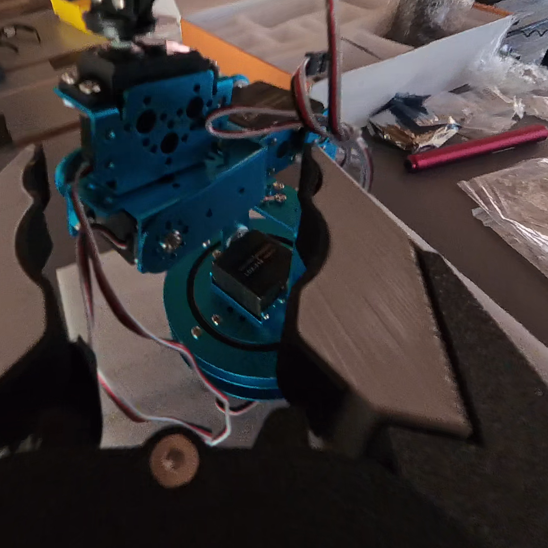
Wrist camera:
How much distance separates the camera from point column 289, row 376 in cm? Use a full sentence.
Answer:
The camera sees point column 289, row 376 at a depth of 8.4cm.
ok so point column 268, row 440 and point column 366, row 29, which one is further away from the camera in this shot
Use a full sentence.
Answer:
Checking point column 268, row 440 against point column 366, row 29, the farther from the camera turns out to be point column 366, row 29.
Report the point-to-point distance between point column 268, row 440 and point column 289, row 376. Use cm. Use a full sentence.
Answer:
The real-world distance between point column 268, row 440 and point column 289, row 376 is approximately 2.0cm.
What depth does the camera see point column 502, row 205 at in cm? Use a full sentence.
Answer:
The range from the camera to point column 502, row 205 is 45.8cm.
